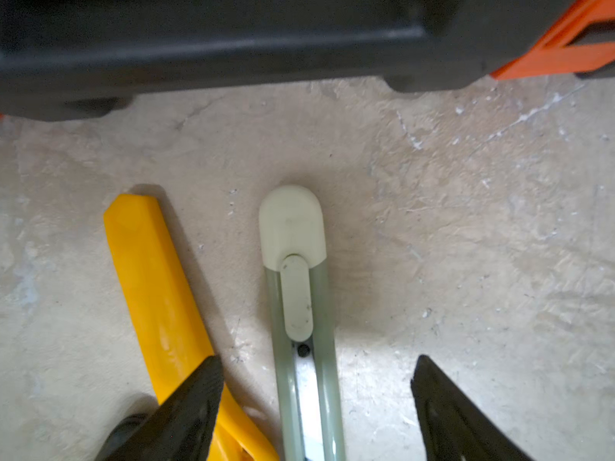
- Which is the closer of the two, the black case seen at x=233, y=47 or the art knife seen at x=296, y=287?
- The black case
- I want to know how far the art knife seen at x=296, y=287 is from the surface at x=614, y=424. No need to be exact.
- 16 centimetres
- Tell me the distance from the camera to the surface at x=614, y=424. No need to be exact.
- 11 centimetres
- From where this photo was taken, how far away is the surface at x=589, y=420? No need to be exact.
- 11 centimetres
